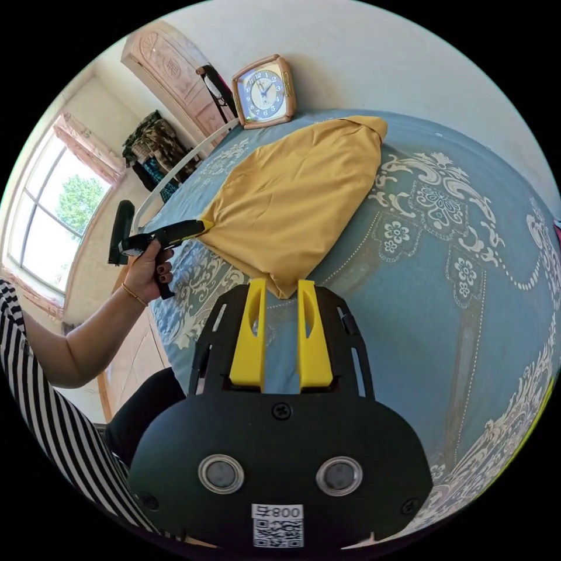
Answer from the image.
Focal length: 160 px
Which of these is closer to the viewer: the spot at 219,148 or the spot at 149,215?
The spot at 219,148.

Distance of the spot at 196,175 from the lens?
27.2 inches.

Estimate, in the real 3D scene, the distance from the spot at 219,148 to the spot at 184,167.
55.8 inches.

